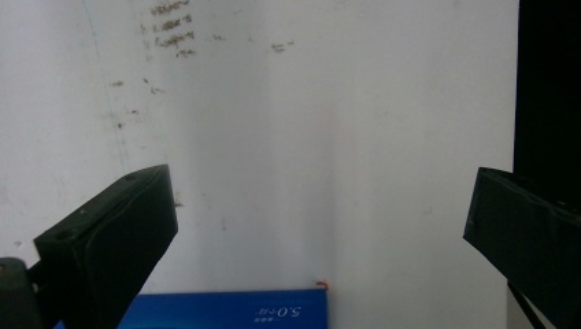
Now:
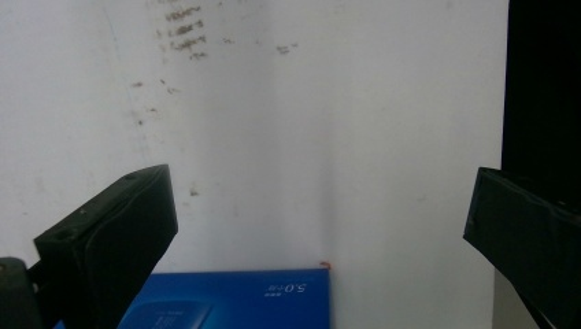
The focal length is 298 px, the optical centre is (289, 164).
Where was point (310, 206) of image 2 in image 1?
[306, 219]
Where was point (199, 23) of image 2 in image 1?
[187, 18]
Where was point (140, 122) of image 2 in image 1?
[119, 125]
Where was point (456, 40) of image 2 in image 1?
[465, 40]
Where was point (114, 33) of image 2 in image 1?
[93, 27]
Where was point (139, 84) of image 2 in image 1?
[119, 83]
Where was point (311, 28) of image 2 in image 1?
[309, 25]
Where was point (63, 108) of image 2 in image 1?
[34, 109]
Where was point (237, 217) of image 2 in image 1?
[226, 231]
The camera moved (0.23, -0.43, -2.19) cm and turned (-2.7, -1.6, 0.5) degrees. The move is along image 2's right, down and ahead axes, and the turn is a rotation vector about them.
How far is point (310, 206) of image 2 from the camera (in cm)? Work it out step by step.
Same point in image 1: (306, 219)
Lens distortion: small
Corrected for the turn = (306, 219) rotated by (2.7, 1.6, -0.5) degrees = (315, 205)
Parallax in x = 315 - 310 = 5 px, too small to triangulate
Depth by eye ~ 25.6 cm
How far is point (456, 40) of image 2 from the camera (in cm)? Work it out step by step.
Same point in image 1: (465, 40)
Lens distortion: small
Corrected for the turn = (465, 40) rotated by (2.7, 1.6, -0.5) degrees = (479, 19)
Parallax in x = 479 - 456 = 23 px
Pixels from centre = 479 - 289 = 190 px
Depth = (focal length * move right - pixels from centre * move ahead) / parallax = (298 * 0.23 - 190 * (-2.19)) / 23 = (68.54 - (-416.1)) / 23 = 484.64 / 23 = 21.1 cm
